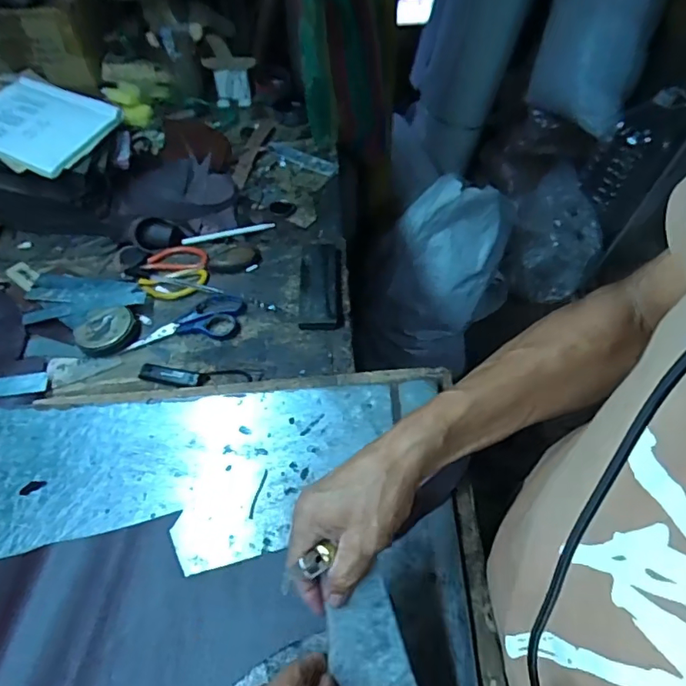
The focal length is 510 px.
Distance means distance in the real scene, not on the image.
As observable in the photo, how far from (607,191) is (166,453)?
1.48 meters

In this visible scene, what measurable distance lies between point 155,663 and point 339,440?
256 mm

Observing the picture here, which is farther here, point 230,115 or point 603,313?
point 230,115

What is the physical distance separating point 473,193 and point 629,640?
1019 millimetres

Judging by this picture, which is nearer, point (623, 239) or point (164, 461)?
point (164, 461)

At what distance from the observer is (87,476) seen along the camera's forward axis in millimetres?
551

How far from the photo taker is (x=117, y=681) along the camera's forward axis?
0.43m

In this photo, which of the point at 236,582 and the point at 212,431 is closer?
the point at 236,582

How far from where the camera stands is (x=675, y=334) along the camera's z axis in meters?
0.27

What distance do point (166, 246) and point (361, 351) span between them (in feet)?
2.30

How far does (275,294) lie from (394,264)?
0.62 metres

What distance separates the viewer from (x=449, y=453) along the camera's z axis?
37.1 centimetres

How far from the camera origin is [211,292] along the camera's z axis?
0.71 meters

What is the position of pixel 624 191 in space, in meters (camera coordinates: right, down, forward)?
(0.823, -0.444, 1.491)

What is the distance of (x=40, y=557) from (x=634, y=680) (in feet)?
1.68

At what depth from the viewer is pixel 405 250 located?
1.26 meters

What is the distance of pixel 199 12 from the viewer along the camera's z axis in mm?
1112

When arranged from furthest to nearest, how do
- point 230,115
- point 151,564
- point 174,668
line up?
point 230,115, point 151,564, point 174,668

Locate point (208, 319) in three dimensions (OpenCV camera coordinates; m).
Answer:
(-0.181, -0.031, 0.684)

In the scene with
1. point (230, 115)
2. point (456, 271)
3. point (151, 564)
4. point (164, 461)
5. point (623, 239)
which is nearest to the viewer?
point (151, 564)

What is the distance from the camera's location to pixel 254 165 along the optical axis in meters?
0.91

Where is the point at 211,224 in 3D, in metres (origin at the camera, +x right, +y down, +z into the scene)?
(-0.212, -0.191, 0.822)

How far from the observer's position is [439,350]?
1392mm
